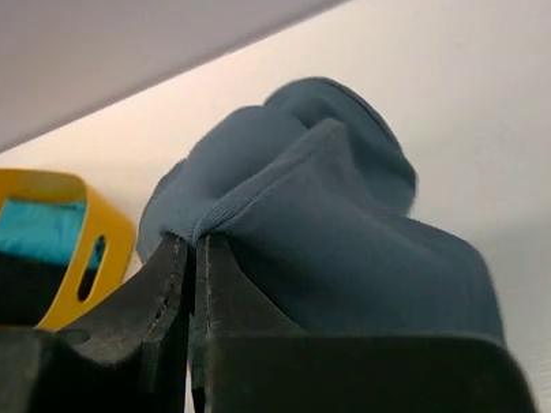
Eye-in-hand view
When the turquoise t-shirt at [37, 232] and pixel [536, 342] are compared by camera distance, the farther is the turquoise t-shirt at [37, 232].
Between pixel [17, 19] and pixel [502, 102], the lens is nearest to pixel [502, 102].
Comparing pixel [239, 33] and pixel [92, 250], the more distant object is pixel [239, 33].
Comparing how far pixel [190, 218] and pixel [366, 280] are from the camera, the farther is pixel [366, 280].
The vector from the turquoise t-shirt at [37, 232] to pixel [536, 342] has a length of 0.601m.
